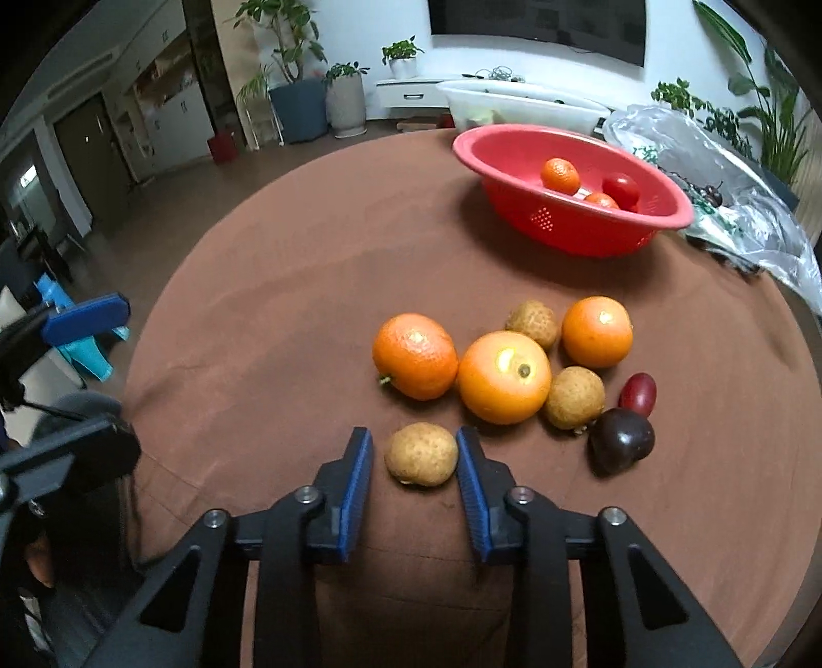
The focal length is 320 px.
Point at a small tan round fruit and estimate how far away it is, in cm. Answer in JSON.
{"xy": [422, 453], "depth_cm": 10.6}
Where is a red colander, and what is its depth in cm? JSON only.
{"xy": [519, 142], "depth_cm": 23.6}
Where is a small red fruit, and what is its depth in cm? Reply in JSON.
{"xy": [638, 393], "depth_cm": 11.6}
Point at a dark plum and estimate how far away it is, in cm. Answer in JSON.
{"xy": [622, 440], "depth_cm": 10.0}
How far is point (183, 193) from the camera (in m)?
1.856
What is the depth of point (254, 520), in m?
0.070
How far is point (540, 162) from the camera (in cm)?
24.7
